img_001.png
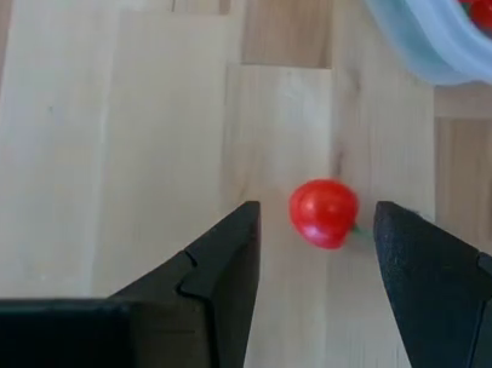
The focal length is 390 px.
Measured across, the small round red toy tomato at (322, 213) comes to 1 inch.
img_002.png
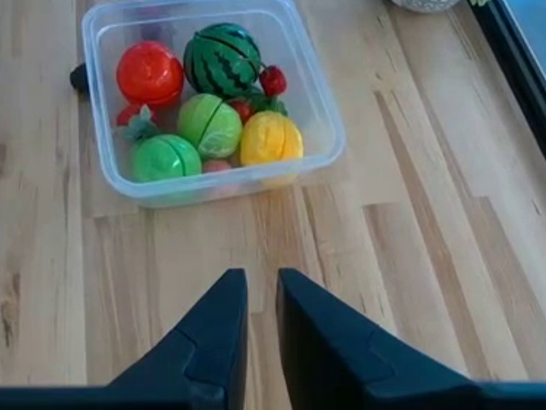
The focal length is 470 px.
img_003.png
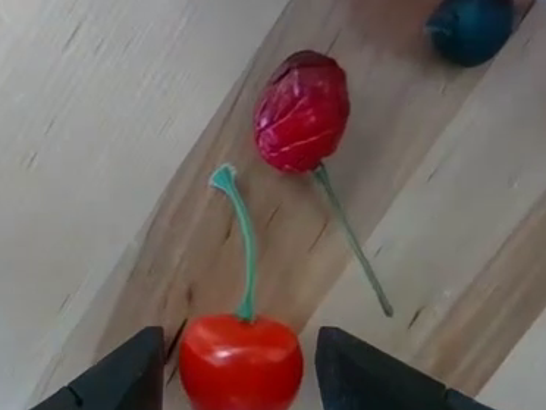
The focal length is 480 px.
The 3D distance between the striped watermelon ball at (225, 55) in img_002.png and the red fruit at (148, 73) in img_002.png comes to 3 inches.
